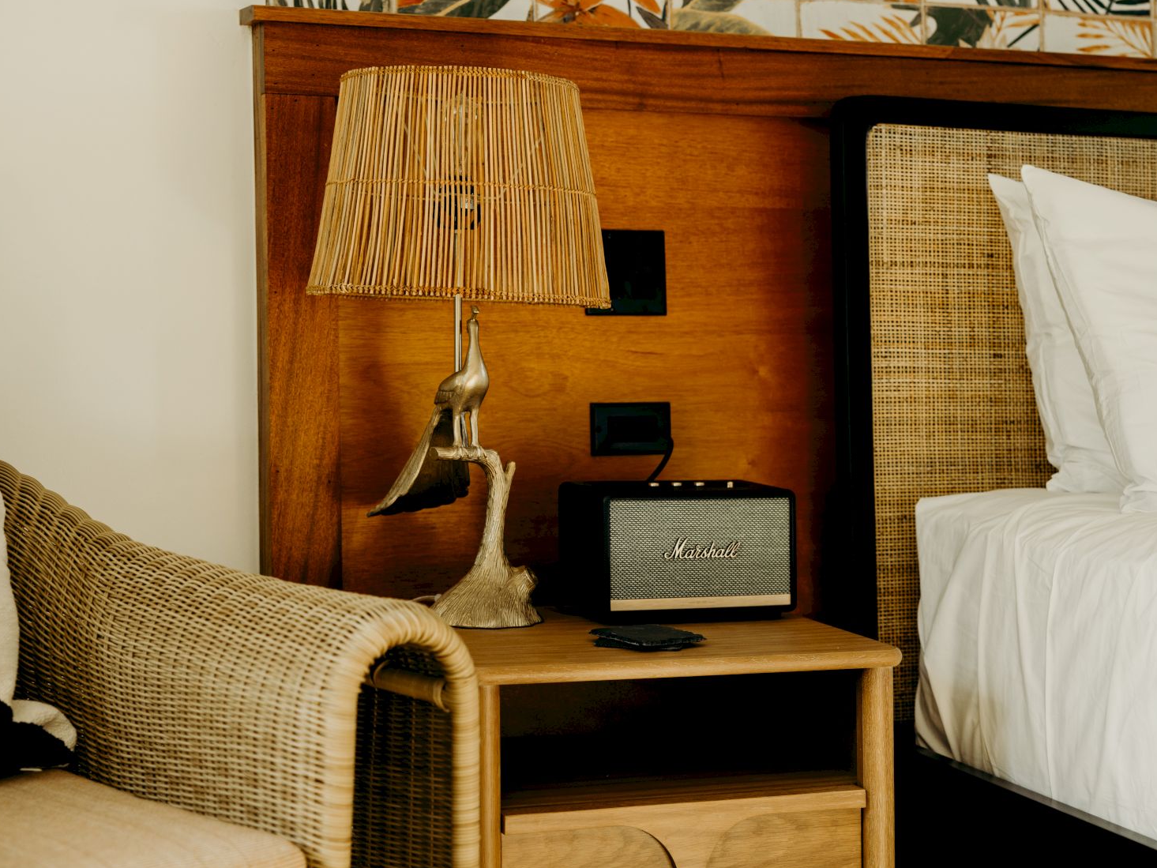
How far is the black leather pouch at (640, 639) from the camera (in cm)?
143.9
